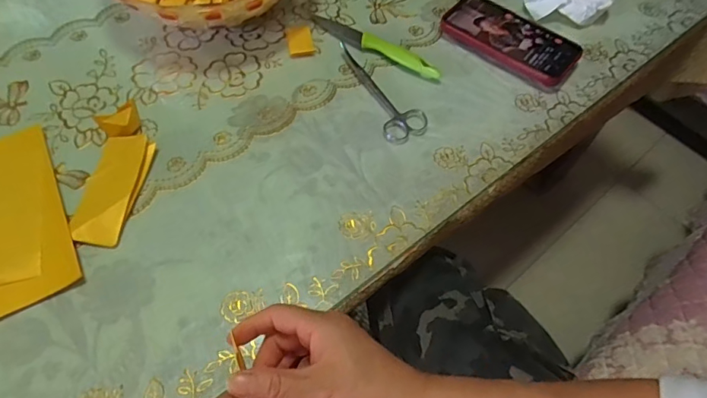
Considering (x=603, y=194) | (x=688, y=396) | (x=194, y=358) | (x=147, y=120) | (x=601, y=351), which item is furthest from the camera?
(x=603, y=194)

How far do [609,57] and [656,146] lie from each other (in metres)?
0.67

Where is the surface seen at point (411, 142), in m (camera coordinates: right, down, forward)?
(0.064, -0.062, 0.526)

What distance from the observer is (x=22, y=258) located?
433 mm

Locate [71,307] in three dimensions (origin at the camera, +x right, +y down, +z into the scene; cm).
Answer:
(-24.7, 9.6, 41.9)

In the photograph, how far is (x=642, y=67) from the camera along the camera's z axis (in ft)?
1.98

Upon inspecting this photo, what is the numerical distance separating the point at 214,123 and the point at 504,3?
0.42 meters

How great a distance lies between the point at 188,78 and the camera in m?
0.56

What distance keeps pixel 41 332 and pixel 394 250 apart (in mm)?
317

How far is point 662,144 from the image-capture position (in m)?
1.15

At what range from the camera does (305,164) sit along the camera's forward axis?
0.50 metres

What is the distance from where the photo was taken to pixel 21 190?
0.47m

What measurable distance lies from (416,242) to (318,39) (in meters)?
0.30

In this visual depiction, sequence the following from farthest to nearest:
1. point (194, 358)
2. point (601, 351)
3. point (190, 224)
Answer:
point (601, 351) > point (190, 224) > point (194, 358)

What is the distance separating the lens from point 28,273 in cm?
42.7

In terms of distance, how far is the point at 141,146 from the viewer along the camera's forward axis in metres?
0.50

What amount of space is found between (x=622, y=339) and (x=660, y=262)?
0.23 meters

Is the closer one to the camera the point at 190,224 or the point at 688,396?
the point at 688,396

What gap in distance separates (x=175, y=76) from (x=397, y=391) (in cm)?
45.2

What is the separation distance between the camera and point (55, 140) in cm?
51.0

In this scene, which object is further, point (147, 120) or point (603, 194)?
point (603, 194)

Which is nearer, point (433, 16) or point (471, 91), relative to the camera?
point (471, 91)

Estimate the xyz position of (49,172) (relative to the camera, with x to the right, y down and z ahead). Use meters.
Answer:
(-0.312, -0.027, 0.489)
